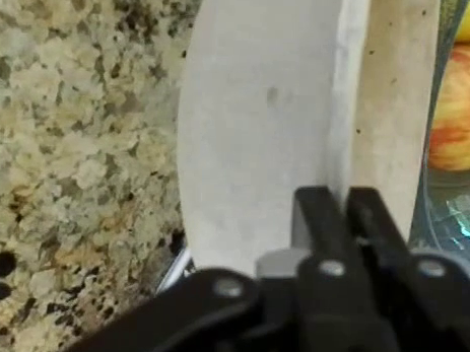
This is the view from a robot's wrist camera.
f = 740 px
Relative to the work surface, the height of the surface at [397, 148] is 6.6 in.
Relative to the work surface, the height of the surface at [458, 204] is 3.2 in.
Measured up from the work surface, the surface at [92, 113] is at 0.0 in.
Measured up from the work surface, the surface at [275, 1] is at 6.9 in.
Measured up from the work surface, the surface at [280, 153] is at 7.6 in.
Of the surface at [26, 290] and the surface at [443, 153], the surface at [26, 290] is lower.
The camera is 12.0 in above the work surface.
